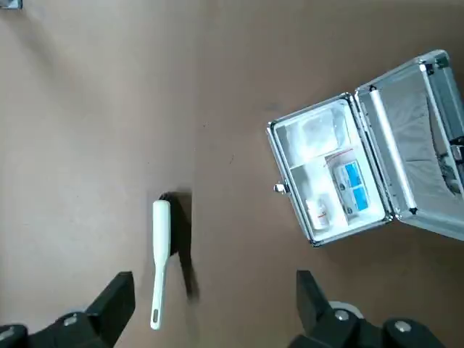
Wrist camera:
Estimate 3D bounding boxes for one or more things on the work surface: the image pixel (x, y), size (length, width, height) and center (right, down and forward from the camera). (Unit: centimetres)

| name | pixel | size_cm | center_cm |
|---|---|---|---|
| white brush | [161, 209] | [26.5, 3.6, 9.5] | [-15.5, 18.9, 62.2] |

